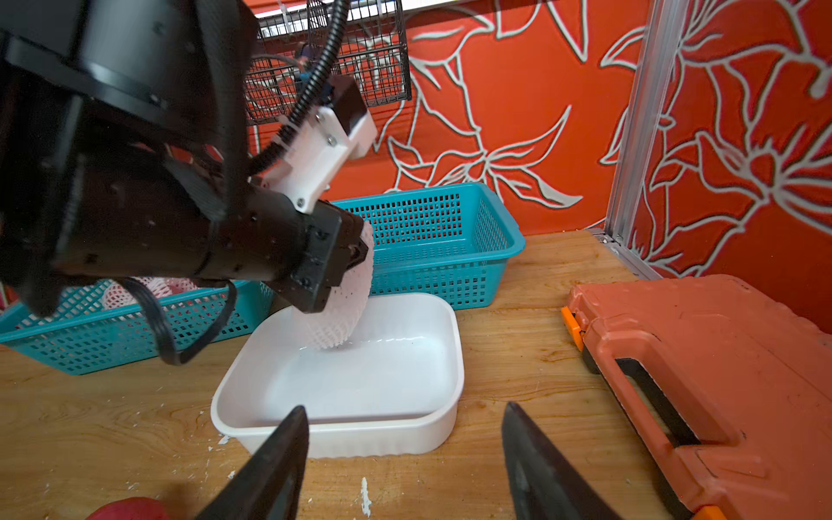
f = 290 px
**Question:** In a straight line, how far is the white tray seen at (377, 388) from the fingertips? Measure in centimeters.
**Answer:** 27 centimeters.

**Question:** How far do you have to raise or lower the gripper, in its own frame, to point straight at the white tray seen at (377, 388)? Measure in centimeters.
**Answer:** Down 20 centimeters.

